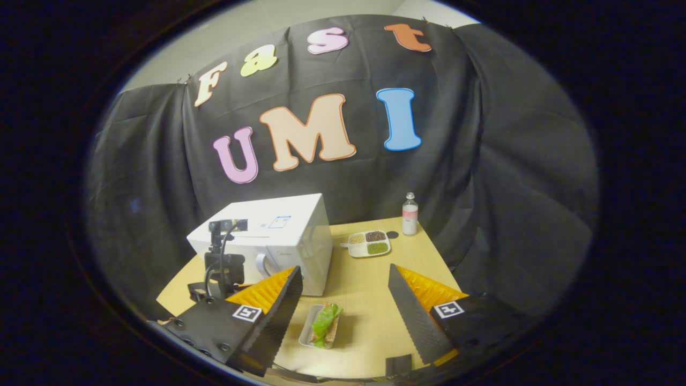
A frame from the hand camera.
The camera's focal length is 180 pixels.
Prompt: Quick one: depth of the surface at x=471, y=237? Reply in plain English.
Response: 76.0 cm.

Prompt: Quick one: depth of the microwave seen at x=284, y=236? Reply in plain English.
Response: 36.3 cm.

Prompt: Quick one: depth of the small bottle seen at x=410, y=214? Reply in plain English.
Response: 60.3 cm.

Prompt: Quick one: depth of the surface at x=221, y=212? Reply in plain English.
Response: 56.1 cm.

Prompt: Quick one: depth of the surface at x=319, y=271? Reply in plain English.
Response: 44.3 cm.

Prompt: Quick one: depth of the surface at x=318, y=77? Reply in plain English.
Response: 51.9 cm.

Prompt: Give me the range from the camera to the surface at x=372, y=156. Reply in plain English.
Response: The camera is 66.3 cm from the surface at x=372, y=156.

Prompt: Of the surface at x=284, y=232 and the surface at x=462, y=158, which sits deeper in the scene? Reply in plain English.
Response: Looks like the surface at x=462, y=158.

